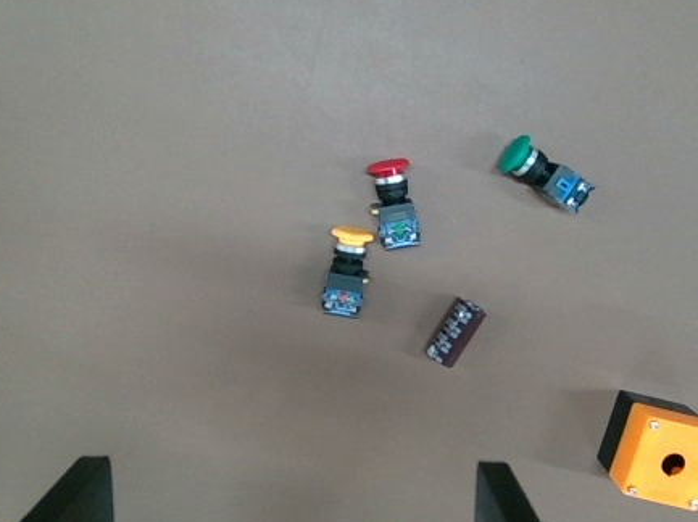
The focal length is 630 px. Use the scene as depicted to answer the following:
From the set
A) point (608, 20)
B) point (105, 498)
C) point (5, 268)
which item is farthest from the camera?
point (5, 268)

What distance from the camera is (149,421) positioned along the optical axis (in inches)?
24.81

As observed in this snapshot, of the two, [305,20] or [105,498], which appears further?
[305,20]

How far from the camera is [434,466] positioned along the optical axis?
63.5 cm

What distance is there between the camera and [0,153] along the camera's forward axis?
58.1 centimetres

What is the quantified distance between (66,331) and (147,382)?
0.094 meters

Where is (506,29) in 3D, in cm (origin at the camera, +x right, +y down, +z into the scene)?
(14.1, -20.7, 55.5)

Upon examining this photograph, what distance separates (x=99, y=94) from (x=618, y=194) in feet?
1.612

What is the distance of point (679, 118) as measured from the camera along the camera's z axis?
1.865 ft

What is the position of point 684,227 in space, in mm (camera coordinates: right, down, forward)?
(316, -31, 587)

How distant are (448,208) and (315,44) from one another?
0.637 feet

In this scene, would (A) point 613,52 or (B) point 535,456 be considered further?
(B) point 535,456

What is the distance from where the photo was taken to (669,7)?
1.805ft

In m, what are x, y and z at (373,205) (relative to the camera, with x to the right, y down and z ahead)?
(0.022, -0.052, 0.582)

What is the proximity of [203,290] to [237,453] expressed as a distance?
17.2 centimetres

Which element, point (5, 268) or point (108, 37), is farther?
point (5, 268)

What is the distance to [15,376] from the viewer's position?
62.3 centimetres

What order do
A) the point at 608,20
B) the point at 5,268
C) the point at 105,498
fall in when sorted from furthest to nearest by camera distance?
the point at 5,268
the point at 608,20
the point at 105,498

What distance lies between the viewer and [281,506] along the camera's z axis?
64.6 cm

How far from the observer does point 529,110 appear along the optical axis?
1.865 ft

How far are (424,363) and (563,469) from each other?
7.15 inches

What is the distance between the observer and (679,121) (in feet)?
1.867

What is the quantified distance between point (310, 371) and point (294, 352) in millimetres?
25
